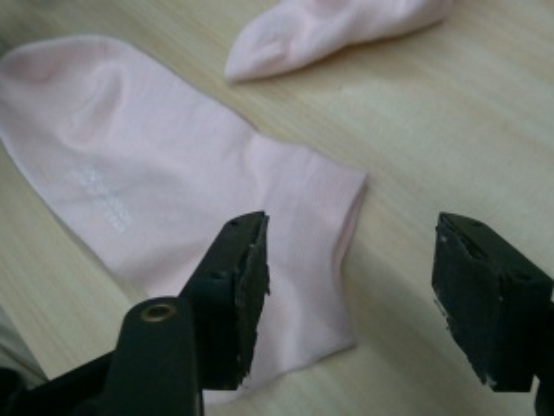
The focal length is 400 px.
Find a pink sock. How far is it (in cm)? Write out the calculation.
Location: (146, 165)
Edge pixels: (113, 272), (247, 123)
Size in pixels = √((247 − 113)² + (272 − 123)²) = 200 px
Real size ≈ 7.8 cm
Depth = focal length × real size / size in pixels = 400 × 7.8 / 200 = 15.6 cm
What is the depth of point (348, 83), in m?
0.162
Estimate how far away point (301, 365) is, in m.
0.133
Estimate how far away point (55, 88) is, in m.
0.184
